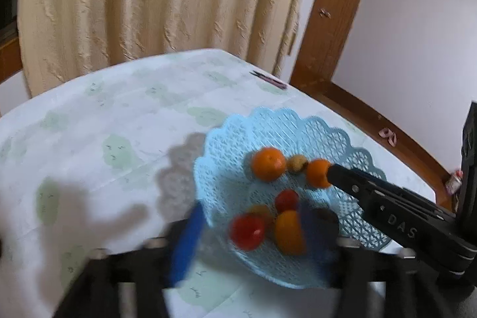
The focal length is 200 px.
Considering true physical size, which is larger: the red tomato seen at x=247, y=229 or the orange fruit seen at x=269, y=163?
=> The orange fruit.
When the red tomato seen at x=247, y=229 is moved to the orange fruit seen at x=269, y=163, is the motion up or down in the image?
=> Up.
